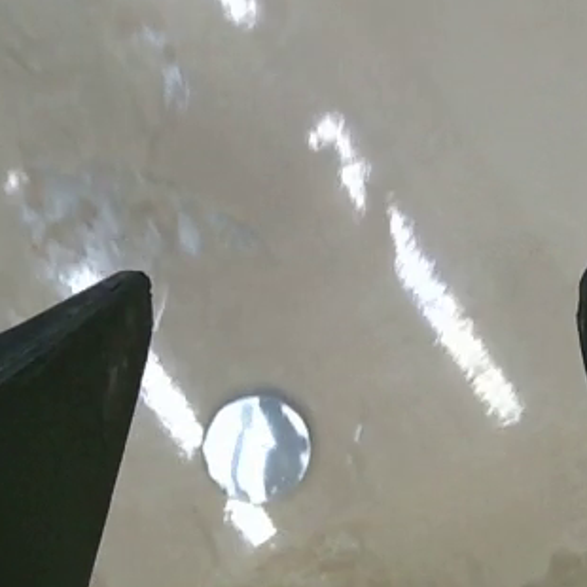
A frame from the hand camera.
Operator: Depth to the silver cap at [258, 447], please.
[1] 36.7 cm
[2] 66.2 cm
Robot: 1
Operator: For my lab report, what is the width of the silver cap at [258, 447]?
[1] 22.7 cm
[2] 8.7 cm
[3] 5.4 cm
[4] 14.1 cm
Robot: 3
